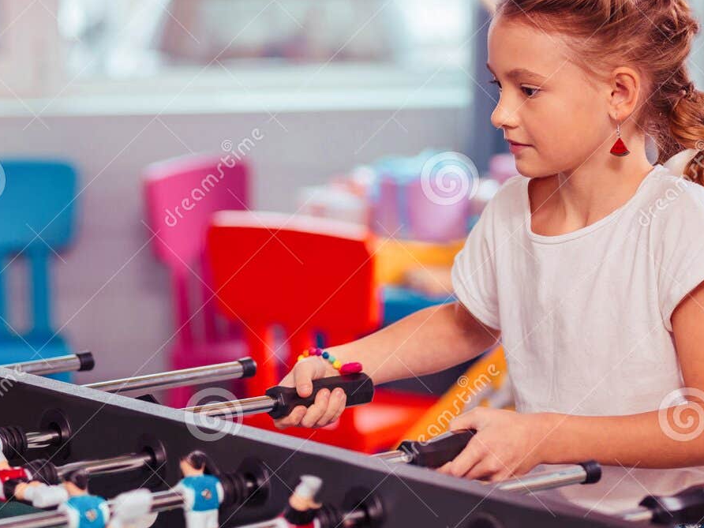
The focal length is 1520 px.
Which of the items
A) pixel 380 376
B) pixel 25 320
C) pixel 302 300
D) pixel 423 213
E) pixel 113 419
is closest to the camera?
pixel 113 419

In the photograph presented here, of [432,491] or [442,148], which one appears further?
[442,148]

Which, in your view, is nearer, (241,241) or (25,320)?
(241,241)

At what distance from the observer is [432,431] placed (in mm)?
2648

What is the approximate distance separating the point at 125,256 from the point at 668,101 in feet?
9.34

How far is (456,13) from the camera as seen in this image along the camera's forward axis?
4.94m

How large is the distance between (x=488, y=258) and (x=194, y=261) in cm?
230

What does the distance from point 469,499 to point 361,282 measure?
1761 millimetres

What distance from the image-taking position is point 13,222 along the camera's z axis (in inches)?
171

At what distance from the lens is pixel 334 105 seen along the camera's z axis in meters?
4.69

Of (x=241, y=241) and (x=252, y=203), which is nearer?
(x=241, y=241)

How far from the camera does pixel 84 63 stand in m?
4.72

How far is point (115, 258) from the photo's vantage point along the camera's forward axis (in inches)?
178

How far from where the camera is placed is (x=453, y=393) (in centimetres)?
287

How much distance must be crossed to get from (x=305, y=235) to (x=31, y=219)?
1.55 m

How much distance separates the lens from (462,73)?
4939 mm

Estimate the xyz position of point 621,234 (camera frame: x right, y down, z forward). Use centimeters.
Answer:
(32, -4, 184)

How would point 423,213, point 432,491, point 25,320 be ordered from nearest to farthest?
1. point 432,491
2. point 423,213
3. point 25,320

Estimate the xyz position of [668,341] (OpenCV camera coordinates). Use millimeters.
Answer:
(372, 91, 1798)

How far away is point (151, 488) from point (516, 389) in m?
0.66

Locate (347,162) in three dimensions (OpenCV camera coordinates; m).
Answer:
(-0.01, -0.31, 4.69)

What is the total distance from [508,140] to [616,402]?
0.34 metres

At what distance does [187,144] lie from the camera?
456cm
